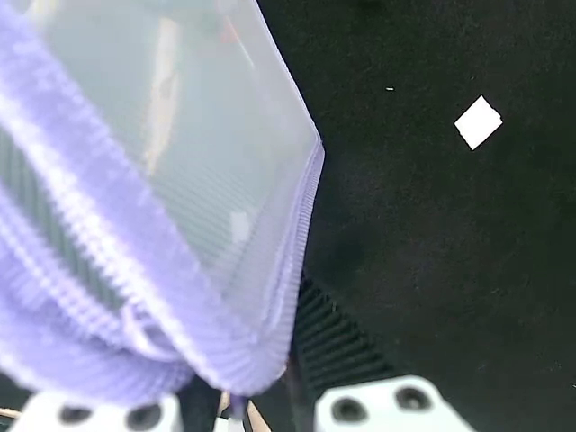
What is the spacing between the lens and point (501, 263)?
270mm

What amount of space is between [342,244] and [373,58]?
0.375 feet

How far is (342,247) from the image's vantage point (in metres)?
0.266

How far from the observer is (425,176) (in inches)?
10.10

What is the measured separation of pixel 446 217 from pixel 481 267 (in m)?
0.043

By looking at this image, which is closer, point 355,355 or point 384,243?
point 355,355

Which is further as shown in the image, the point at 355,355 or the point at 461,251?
the point at 461,251

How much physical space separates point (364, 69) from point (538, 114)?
111 millimetres

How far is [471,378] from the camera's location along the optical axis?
11.35 inches

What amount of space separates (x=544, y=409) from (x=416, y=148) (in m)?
0.215

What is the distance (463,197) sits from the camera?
0.260 m

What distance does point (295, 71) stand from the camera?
24.0 centimetres

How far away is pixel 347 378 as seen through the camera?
3.17 inches

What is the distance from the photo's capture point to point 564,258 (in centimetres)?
26.9

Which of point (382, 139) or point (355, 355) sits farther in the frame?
point (382, 139)

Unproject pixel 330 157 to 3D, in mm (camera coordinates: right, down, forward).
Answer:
(30, -33, 252)

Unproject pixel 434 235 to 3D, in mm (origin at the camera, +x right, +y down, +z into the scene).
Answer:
(98, 15, 265)

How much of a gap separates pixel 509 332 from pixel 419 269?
0.260ft

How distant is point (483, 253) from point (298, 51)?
0.174m

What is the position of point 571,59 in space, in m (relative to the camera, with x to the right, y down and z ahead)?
(0.172, -0.090, 0.242)

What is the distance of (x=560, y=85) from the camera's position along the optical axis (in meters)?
0.246
